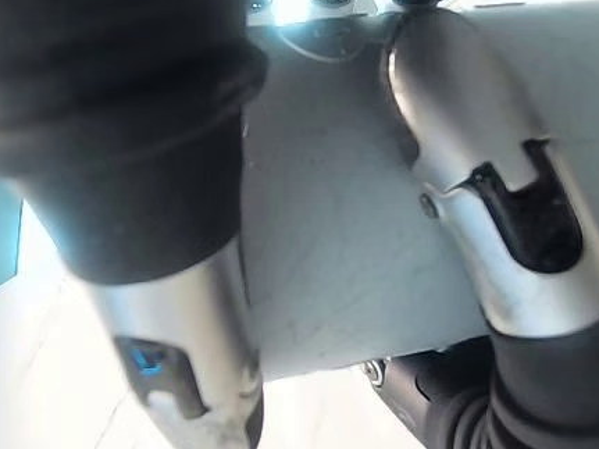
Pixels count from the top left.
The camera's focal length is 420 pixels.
[request] What's the camera depth reading for the spot at pixel (x=526, y=152), in inches?
[reply] 3.1 inches
[request] Is the spot at pixel (x=217, y=102) nearer to the camera than the spot at pixel (x=537, y=70), or the other way round?
[reply] The spot at pixel (x=217, y=102)
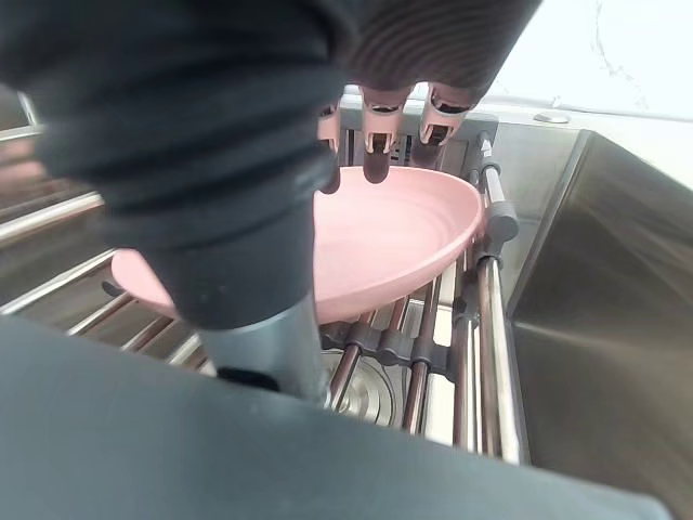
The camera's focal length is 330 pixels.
[request] What's the camera depth reading for the spot at pixel (x=664, y=54), in inches?
[reply] 13.1 inches
[request] Is the spot at pixel (x=591, y=70) nearer to the camera than the spot at pixel (x=280, y=324), or the other way round?
[reply] The spot at pixel (x=280, y=324)
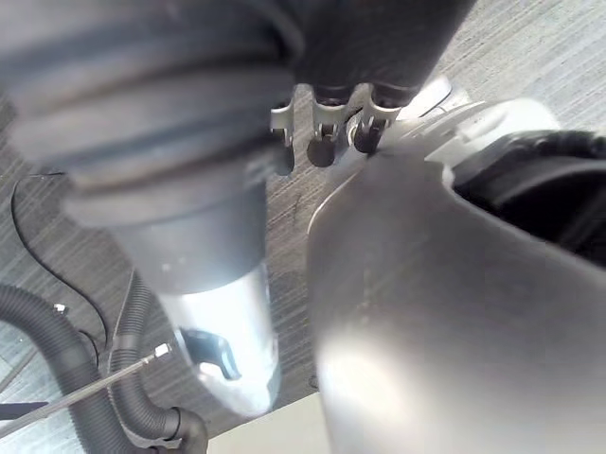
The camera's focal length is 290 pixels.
[request] What's the camera depth reading for the spot at pixel (x=280, y=166), in inches?
[reply] 2.4 inches
[request] Is the spot at pixel (x=543, y=87) nearer to the camera than the spot at pixel (x=466, y=288), or the other way round?
[reply] The spot at pixel (x=466, y=288)
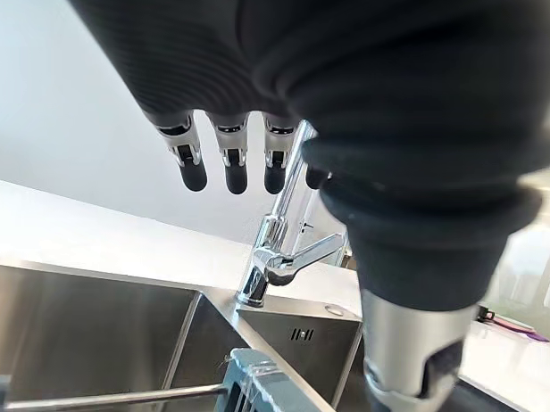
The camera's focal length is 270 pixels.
[request] What's the camera depth reading for the spot at pixel (x=284, y=58), in inches?
[reply] 2.5 inches
[request] Is the spot at pixel (x=189, y=160) nearer to the camera than the spot at pixel (x=341, y=158), or the other way round?
[reply] The spot at pixel (x=341, y=158)
